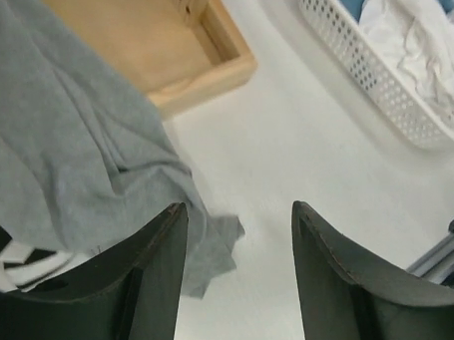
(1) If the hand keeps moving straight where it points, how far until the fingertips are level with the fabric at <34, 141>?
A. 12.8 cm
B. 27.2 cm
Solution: A.
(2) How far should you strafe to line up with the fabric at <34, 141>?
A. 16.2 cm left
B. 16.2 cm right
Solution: A.
